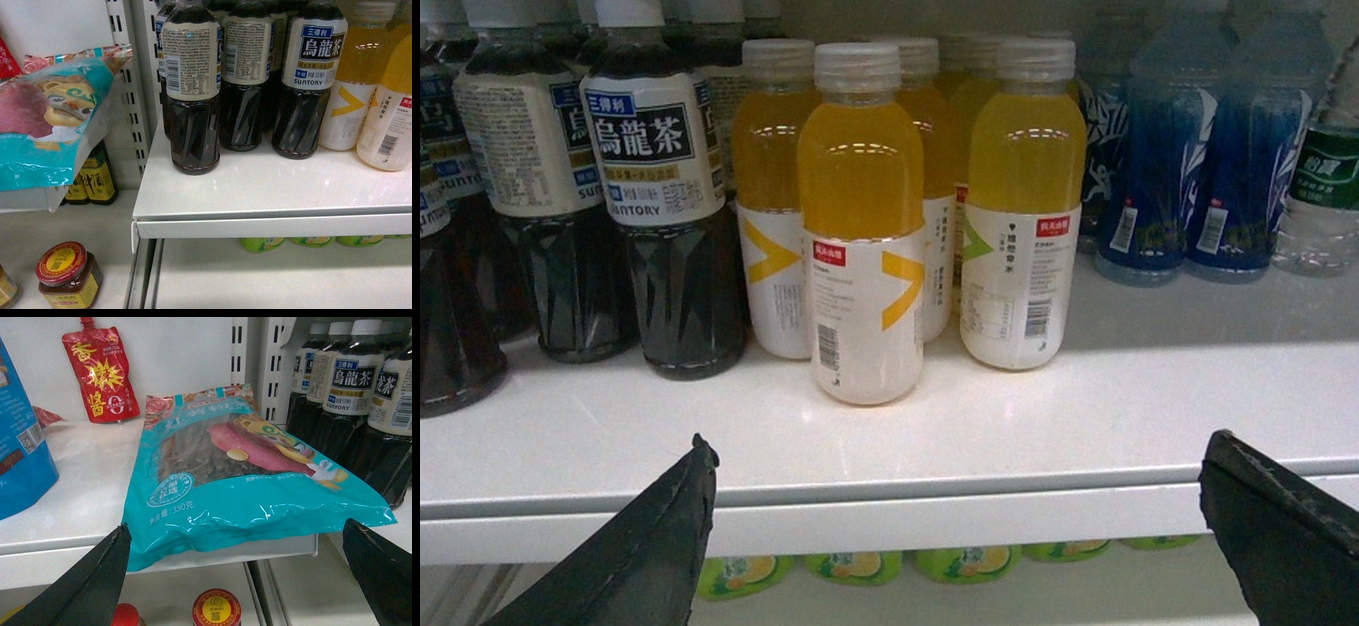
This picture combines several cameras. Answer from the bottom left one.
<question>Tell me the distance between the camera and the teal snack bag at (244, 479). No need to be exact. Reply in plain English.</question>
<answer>It's 21 cm away.</answer>
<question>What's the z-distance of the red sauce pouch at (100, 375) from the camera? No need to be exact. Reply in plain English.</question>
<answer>Estimated at 44 cm.</answer>
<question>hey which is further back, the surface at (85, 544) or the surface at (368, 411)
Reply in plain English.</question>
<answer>My answer is the surface at (368, 411).</answer>
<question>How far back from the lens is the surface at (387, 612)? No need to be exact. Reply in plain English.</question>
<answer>Roughly 8 cm from the viewpoint.</answer>
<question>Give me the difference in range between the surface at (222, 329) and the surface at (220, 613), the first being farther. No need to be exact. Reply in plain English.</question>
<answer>9 cm, approximately.</answer>
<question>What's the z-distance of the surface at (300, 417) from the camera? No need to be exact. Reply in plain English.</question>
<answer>Depth: 47 cm.</answer>
